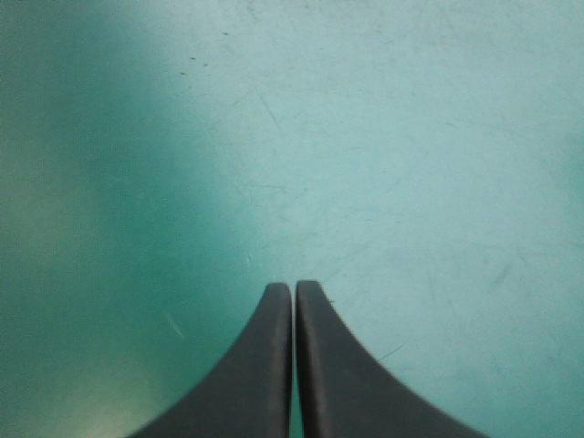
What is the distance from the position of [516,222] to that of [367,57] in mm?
141

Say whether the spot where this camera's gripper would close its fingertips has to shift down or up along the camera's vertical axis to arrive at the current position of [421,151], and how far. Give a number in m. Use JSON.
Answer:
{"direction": "up", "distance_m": 0.060}

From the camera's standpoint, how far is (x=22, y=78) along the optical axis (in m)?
0.315

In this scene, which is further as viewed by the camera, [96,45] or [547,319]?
[96,45]

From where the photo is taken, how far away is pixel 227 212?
0.274m

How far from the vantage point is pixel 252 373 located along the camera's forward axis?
75mm

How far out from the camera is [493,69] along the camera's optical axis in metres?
0.299

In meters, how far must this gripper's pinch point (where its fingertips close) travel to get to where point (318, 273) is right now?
0.141

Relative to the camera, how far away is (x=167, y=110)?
0.988ft

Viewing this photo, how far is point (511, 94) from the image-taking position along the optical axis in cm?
29.3

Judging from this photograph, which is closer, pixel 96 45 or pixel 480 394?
pixel 480 394

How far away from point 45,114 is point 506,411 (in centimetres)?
32.7

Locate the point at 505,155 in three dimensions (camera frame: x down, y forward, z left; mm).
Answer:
(-25, 278, -132)

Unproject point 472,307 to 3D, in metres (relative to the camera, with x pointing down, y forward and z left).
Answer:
(0.061, 0.249, -0.101)

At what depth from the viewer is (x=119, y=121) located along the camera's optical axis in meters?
0.300

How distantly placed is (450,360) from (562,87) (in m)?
0.189

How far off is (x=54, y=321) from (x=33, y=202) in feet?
0.252

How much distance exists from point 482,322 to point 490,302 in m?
0.012

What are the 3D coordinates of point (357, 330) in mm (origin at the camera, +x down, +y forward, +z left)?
(74, 248, -38)

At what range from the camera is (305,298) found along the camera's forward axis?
0.104 meters

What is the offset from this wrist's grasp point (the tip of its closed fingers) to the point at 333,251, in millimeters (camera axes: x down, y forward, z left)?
(1, 143, -25)

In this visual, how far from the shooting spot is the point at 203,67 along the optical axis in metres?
0.312

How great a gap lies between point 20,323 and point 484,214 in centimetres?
27.3

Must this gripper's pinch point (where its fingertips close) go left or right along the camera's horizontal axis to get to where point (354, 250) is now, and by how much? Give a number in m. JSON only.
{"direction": "right", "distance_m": 0.037}
